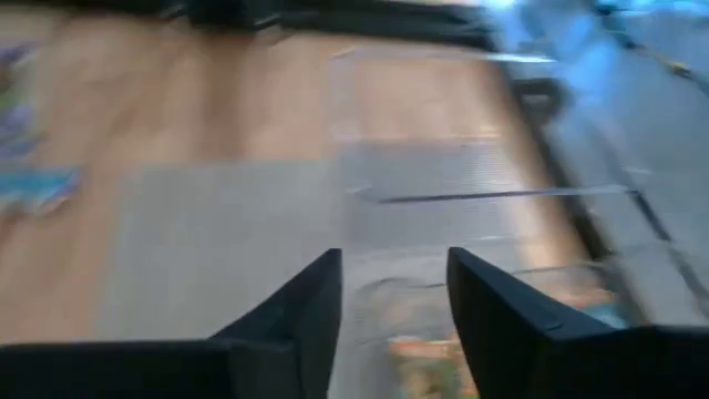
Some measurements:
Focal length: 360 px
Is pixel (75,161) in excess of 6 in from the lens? Yep
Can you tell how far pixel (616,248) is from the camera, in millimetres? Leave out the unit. 362
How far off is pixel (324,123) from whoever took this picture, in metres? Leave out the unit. 0.40
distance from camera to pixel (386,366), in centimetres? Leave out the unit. 27
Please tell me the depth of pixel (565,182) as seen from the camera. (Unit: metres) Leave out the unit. 0.40
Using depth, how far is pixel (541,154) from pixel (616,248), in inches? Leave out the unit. 5
